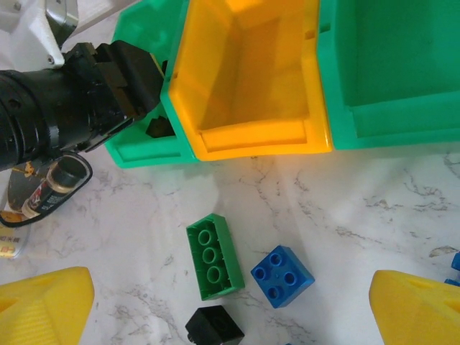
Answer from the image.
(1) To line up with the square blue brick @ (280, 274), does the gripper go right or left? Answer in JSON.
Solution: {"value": "right"}
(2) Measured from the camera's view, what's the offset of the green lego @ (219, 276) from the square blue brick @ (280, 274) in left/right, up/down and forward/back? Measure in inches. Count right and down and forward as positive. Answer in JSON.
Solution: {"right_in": -1.7, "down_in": 0.4, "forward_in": 0.9}
